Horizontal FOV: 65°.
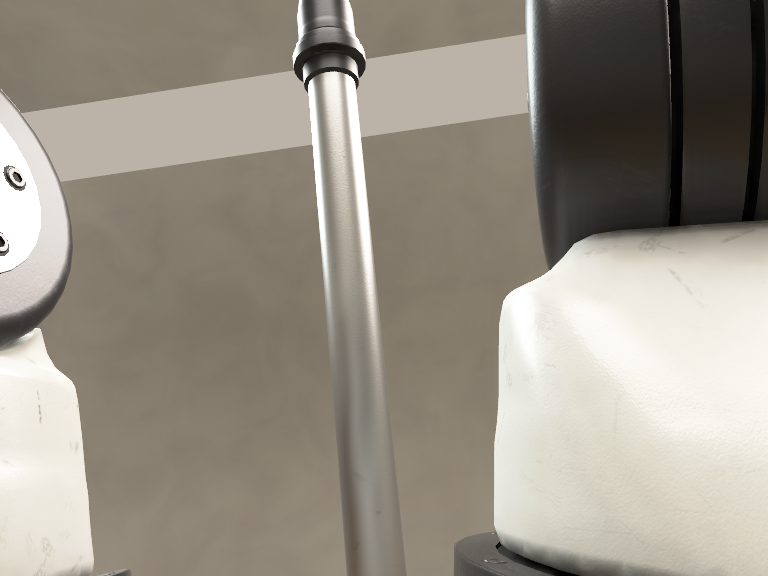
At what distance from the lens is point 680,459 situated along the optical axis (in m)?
0.11

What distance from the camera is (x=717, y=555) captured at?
100 millimetres

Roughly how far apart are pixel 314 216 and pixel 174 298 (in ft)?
2.69

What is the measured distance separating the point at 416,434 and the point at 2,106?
2640 mm

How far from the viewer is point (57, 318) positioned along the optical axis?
122.03 inches

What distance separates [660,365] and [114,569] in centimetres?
315.0

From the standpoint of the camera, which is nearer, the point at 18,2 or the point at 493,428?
the point at 18,2

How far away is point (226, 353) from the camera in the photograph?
116.26 inches

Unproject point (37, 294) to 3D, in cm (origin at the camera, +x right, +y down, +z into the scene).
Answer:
(-12.4, 0.2, 21.7)

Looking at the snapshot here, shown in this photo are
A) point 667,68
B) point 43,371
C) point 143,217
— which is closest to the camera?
point 667,68

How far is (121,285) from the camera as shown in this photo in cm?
311.4

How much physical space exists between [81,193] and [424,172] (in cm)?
186.1

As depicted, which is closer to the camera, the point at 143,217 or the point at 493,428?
the point at 493,428

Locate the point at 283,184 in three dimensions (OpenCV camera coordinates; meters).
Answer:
(-0.527, -0.543, 3.180)

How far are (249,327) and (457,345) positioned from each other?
3.336 ft

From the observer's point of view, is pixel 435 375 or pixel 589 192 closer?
pixel 589 192

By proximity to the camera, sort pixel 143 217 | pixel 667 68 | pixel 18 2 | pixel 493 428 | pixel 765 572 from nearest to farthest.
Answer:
pixel 765 572 → pixel 667 68 → pixel 18 2 → pixel 493 428 → pixel 143 217

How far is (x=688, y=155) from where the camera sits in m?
0.14

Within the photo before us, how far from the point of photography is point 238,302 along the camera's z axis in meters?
3.02

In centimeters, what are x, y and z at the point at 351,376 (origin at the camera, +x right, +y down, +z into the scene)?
(-2.0, 5.5, 38.0)

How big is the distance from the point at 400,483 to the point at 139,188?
2.06 meters

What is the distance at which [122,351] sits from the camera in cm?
301.2

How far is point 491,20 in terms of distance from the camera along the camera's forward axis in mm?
2463
